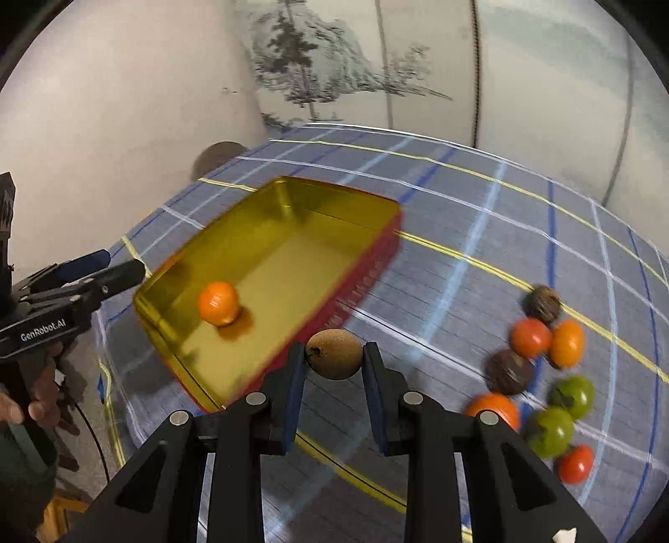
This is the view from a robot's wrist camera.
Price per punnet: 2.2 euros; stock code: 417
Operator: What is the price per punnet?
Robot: The price per punnet is 2.2 euros.
Operator: Give the depth of the tin seen at (268, 254) relative to the camera. Roughly is fine.
Robot: Approximately 0.28 m
Operator: Is the brown fruit seen at (333, 354) at less than 0.23 m from the camera? (Y/N)
Robot: Y
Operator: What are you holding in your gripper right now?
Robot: I'm holding a small, round brown object between my gripper's fingers.
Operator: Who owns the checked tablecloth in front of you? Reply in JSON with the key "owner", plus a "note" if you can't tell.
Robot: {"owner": null, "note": "I can't tell from the photo who owns the tablecloth."}
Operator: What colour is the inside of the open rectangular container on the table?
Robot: The inside of the container is gold.
